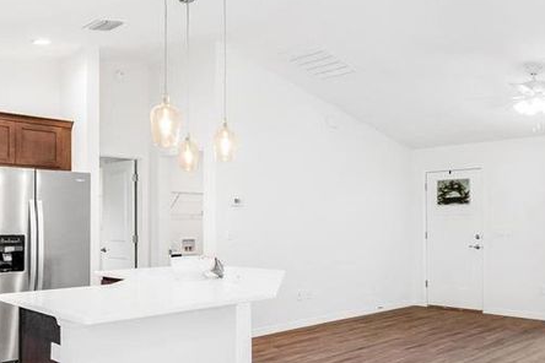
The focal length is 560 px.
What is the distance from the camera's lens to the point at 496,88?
19.9 ft

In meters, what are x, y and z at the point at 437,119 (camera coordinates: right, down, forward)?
(2.22, -0.82, 7.41)

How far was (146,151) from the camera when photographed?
7121 mm

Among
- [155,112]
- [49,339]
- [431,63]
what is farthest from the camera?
[431,63]

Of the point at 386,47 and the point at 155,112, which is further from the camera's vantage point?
the point at 386,47

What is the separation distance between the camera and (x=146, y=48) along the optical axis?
20.4 ft

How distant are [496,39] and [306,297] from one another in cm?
372

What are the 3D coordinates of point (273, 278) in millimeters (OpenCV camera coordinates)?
(12, 655, 3713)

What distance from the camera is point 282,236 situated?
6.77 m

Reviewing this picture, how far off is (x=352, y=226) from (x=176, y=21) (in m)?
3.72

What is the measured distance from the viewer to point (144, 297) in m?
2.98

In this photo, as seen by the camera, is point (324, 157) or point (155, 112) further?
point (324, 157)

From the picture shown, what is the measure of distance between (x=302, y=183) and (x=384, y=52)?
2.06 meters

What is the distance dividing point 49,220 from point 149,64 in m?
2.48

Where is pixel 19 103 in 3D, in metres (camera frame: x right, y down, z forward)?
(-2.53, -0.76, 6.09)

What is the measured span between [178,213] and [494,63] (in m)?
4.01

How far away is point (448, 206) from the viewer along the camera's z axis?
8.41 meters

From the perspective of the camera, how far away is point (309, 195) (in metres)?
7.17

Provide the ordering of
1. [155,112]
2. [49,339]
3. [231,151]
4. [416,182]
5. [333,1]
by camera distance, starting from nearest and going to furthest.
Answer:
[49,339], [155,112], [231,151], [333,1], [416,182]

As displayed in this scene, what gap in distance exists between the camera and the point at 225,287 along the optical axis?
10.9 feet

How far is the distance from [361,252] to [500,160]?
2.39m

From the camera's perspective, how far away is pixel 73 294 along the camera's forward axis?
3.10 metres

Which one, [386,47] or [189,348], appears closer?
[189,348]
